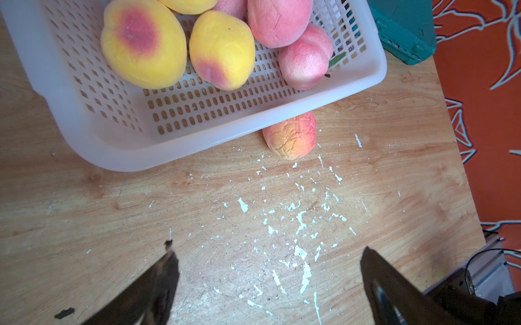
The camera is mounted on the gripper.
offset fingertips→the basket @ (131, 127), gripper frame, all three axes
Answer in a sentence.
The end effector reaches the basket @ (131, 127) with its fingertips after moving 5.0 inches to the left, 1.3 inches up and 4.1 inches forward.

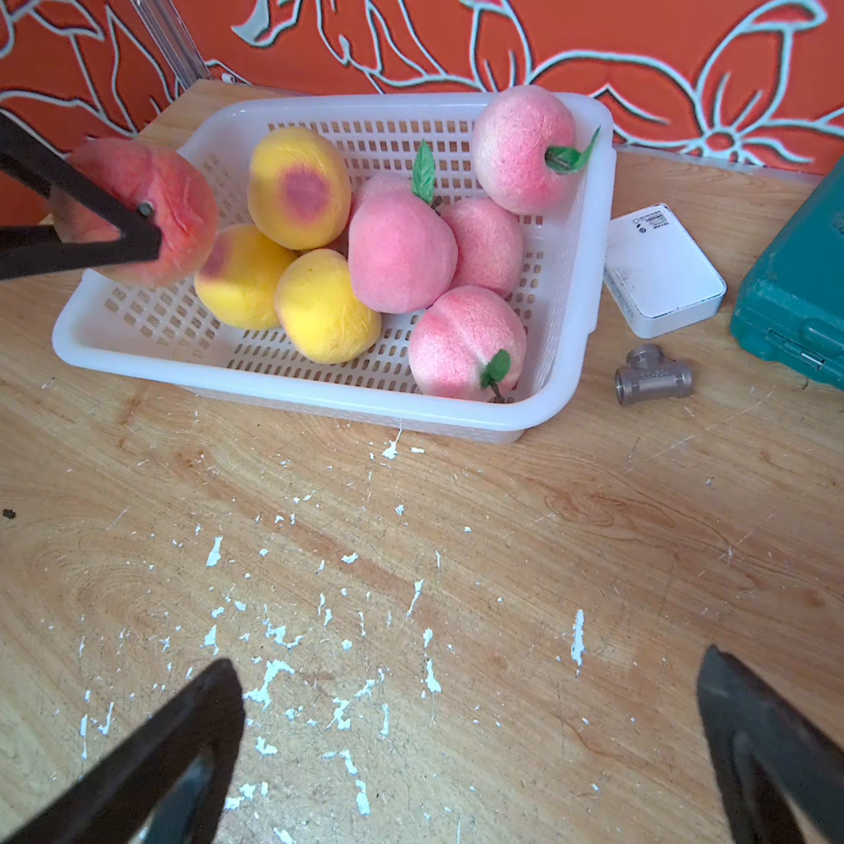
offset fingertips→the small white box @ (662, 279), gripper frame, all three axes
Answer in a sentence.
The end effector reaches the small white box @ (662, 279) with its fingertips after moving 5.7 inches to the right, 0.4 inches up and 12.1 inches forward.

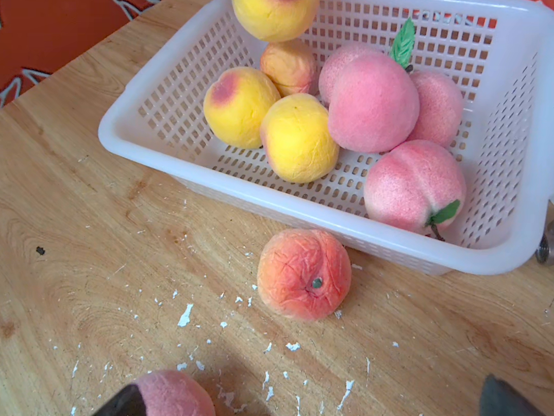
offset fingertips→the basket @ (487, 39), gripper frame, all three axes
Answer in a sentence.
The end effector reaches the basket @ (487, 39) with its fingertips after moving 6.6 inches to the right, 2.8 inches up and 12.1 inches forward.

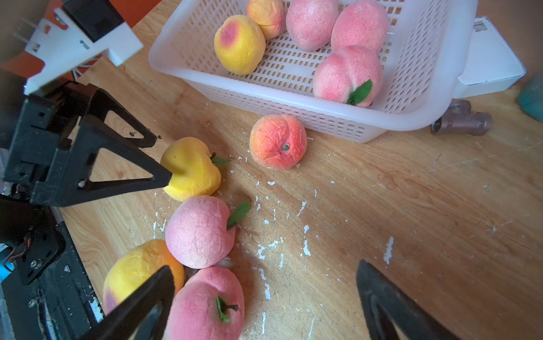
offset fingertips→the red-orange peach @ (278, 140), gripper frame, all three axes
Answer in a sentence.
The end effector reaches the red-orange peach @ (278, 140) with its fingertips after moving 0.5 inches to the right, 0.5 inches up and 5.8 inches forward.

